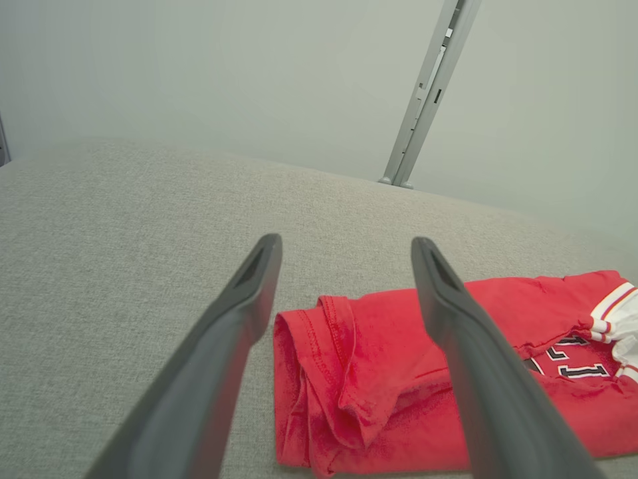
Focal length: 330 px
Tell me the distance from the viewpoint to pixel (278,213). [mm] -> About 366 millimeters from the camera.
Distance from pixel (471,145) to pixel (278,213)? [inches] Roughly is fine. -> Around 29 inches, point to point.
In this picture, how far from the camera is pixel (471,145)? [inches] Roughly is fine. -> It's about 34 inches away.
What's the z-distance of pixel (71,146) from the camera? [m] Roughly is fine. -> Approximately 0.43 meters.
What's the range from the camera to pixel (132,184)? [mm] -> Roughly 359 millimeters from the viewpoint.
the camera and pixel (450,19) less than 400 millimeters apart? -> No
